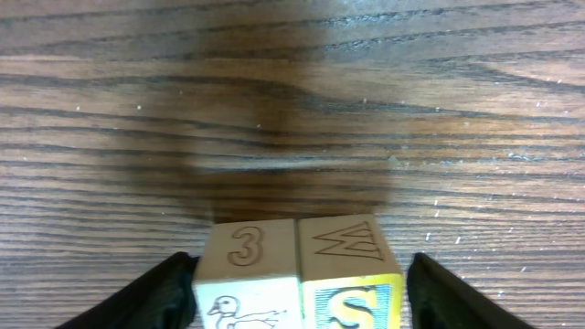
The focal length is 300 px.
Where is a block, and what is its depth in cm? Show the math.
Location: (352, 280)
Edges: (302, 275), (400, 270)
Size in the image = √((400 − 302)² + (275 − 270)²) = 98 px
True size ≈ 2.9 cm
Distance = focal length × true size ÷ size in the image = 300 × 2.9 ÷ 98 = 8.9 cm
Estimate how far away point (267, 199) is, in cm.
10.8
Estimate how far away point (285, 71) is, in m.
0.090
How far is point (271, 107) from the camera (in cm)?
9.4
